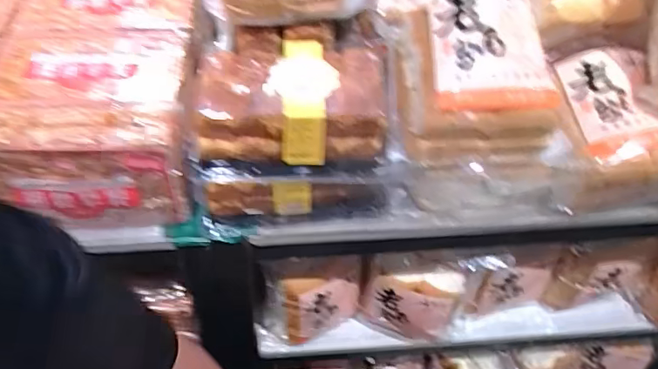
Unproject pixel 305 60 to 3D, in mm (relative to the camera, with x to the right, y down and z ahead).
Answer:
(-26, -133, 546)

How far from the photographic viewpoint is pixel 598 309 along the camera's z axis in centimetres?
96.7

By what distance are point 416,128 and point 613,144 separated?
0.700ft

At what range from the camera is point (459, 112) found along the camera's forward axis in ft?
1.673

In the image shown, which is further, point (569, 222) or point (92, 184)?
point (569, 222)

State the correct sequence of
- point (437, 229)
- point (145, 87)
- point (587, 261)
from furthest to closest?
point (587, 261), point (437, 229), point (145, 87)

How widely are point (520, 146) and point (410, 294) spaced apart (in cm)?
32.8

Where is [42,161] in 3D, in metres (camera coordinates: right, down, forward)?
(-0.289, -0.023, 0.499)

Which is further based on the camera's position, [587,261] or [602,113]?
[587,261]

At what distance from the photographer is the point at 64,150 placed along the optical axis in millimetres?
487

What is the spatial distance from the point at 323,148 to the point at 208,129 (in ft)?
0.387

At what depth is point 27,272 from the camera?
0.260 m

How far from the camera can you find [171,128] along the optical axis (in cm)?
50.9

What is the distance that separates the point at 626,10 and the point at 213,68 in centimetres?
49.0

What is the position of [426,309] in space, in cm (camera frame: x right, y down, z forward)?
(14.1, 18.3, 79.9)

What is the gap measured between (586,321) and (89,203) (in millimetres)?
849

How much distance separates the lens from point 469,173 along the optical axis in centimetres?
57.1

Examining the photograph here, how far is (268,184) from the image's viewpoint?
0.545 m

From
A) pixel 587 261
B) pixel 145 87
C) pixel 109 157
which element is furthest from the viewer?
pixel 587 261

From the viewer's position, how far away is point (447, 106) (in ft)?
1.658

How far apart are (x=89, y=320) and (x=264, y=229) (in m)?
0.309

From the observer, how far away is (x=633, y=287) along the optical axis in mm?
945

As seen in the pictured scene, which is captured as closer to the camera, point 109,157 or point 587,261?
point 109,157
